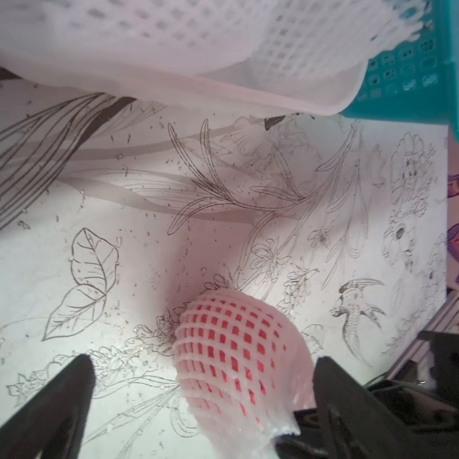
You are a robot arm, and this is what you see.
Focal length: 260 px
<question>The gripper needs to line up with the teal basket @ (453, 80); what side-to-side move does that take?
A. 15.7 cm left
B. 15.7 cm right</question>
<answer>B</answer>
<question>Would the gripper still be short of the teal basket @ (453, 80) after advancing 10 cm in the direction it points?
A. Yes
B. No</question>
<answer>A</answer>
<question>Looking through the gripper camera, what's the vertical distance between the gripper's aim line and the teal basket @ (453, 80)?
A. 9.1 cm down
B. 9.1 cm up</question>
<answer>B</answer>
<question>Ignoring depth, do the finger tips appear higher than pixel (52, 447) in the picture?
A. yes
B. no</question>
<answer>A</answer>
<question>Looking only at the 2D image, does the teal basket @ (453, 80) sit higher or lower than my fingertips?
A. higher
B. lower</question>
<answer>A</answer>
